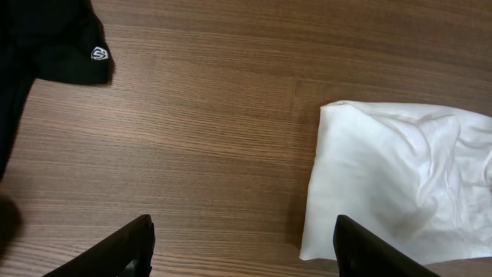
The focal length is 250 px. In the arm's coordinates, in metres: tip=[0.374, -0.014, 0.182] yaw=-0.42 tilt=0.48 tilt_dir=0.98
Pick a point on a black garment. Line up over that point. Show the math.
Black garment: pixel (54, 47)
Spot straight below the gripper: (230, 170)
Error right in the picture ~ -0.185 m
Error up in the picture ~ 0.130 m
Picture right, in the arm's axes = (cos(yaw), sin(yaw)) = (cos(-0.42), sin(-0.42)) = (0.913, -0.408)
Picture up, in the arm's axes = (-sin(yaw), cos(yaw)) = (0.408, 0.913)
Move = error right * picture right + error up * picture up = -0.185 * (0.913, -0.408) + 0.130 * (0.408, 0.913) = (-0.116, 0.194) m
Goal = tip + move = (0.374, -0.014) + (-0.116, 0.194) = (0.258, 0.180) m
Length of the move = sqrt((-0.116)**2 + 0.194**2) = 0.226 m
Lined up before moving (within 0.02 m)? 0.226 >= 0.02, so no
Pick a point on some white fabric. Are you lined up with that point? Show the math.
White fabric: pixel (402, 173)
Spot straight below the gripper: (230, 170)
Error right in the picture ~ 0.198 m
Error up in the picture ~ 0.000 m
Picture right, in the arm's axes = (cos(yaw), sin(yaw)) = (cos(-0.42), sin(-0.42)) = (0.913, -0.408)
Picture up, in the arm's axes = (-sin(yaw), cos(yaw)) = (0.408, 0.913)
Move = error right * picture right + error up * picture up = 0.198 * (0.913, -0.408) + 0.000 * (0.408, 0.913) = (0.181, -0.081) m
Goal = tip + move = (0.374, -0.014) + (0.181, -0.081) = (0.555, -0.095) m
Length of the move = sqrt(0.181**2 + (-0.081)**2) = 0.198 m
Lined up (within 0.02 m)? 0.198 >= 0.02, so no
